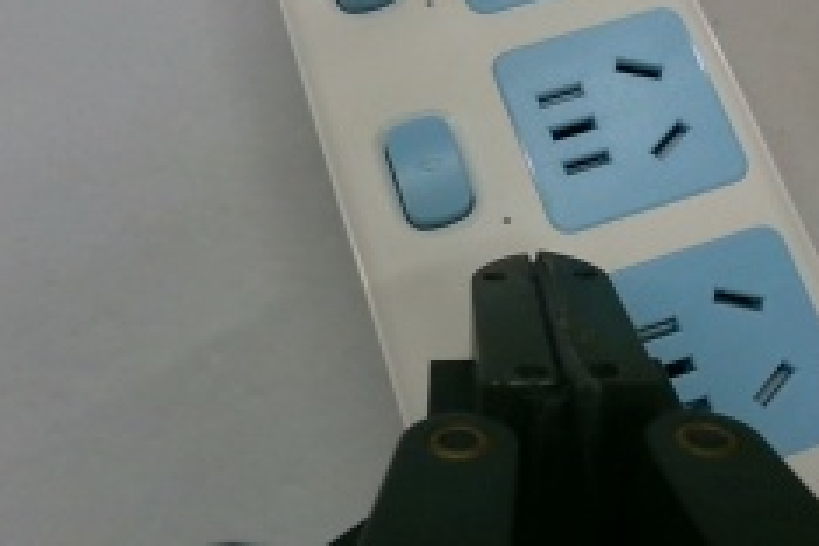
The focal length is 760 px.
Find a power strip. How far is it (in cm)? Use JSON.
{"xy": [530, 117], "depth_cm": 12.7}
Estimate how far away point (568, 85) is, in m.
0.129
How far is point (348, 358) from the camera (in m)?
0.146
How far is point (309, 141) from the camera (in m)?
0.158
